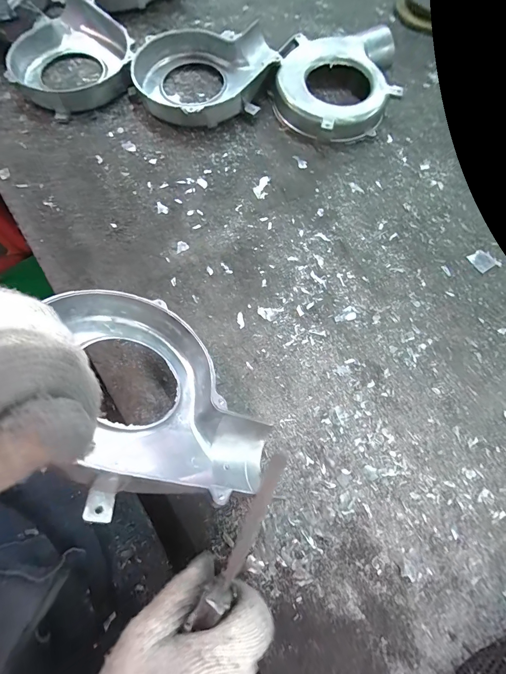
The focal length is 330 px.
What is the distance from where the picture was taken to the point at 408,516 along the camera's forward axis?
0.274 metres

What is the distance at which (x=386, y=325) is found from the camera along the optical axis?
0.329 meters

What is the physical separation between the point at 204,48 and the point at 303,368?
1.488 feet

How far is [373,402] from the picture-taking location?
30.5cm

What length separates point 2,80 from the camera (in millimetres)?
418

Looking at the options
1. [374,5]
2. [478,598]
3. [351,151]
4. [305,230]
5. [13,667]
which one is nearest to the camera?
[13,667]

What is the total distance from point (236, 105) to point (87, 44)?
0.842 ft

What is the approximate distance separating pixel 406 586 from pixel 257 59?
0.602 meters

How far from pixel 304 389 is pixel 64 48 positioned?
1.817 feet

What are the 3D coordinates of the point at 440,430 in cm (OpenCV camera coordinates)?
(17.1, 8.5, 29.7)

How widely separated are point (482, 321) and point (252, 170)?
0.305m

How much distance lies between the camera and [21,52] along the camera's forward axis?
41.5cm

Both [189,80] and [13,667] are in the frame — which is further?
[189,80]

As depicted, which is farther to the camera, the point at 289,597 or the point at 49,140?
the point at 49,140

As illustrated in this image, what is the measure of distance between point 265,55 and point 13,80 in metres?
0.316

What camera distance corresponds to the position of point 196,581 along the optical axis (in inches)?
9.18

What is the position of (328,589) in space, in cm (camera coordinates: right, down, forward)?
(6.0, 20.0, 25.6)

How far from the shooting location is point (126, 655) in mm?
193

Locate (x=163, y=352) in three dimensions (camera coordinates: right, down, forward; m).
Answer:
(-0.081, 0.014, 0.293)

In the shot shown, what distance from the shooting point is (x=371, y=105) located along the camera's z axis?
39.2 centimetres

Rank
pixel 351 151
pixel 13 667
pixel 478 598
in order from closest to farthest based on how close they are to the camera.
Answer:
1. pixel 13 667
2. pixel 478 598
3. pixel 351 151

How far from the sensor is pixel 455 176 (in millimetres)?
390
